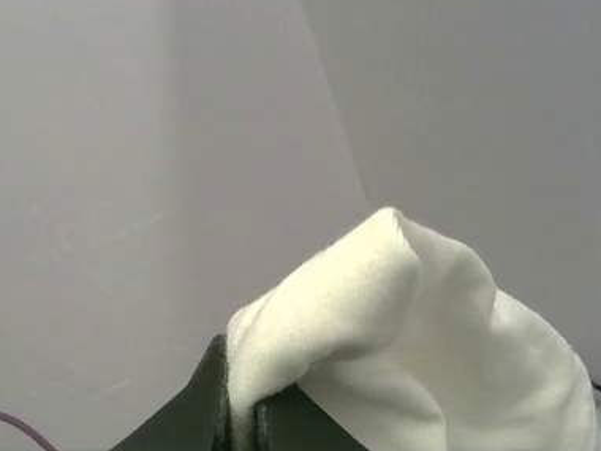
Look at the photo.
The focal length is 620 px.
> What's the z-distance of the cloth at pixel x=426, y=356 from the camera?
14.4 centimeters
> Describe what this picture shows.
A crumpled white cloth is at the dark gripper at the bottom of the view, against a plain grey background with bits of thin cable at the edges.
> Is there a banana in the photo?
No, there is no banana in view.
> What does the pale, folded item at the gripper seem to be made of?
Soft fabric
